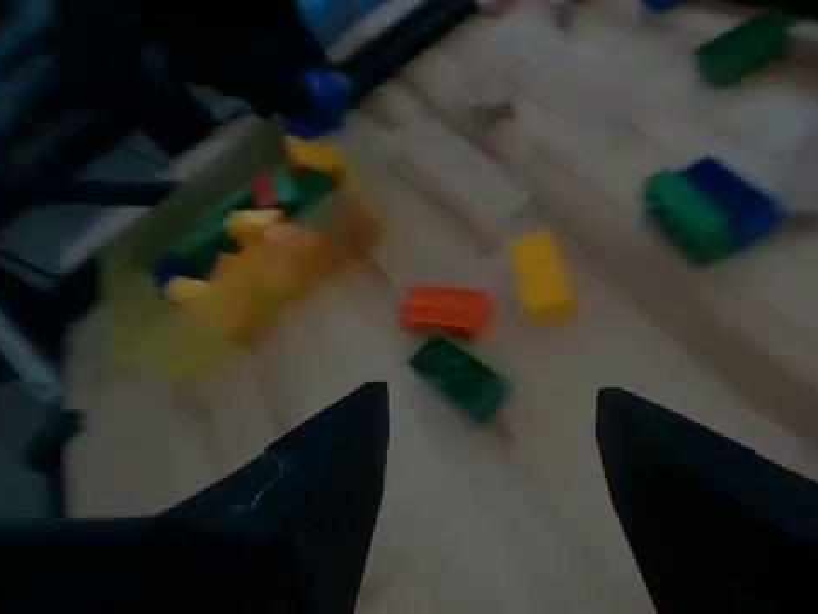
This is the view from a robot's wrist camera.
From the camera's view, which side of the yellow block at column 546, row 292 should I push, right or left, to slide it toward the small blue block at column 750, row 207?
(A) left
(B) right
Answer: (A)
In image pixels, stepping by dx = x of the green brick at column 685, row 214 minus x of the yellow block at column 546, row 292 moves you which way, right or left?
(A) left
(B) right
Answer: (B)
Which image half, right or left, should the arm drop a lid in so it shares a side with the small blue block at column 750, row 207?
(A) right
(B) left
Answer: (A)
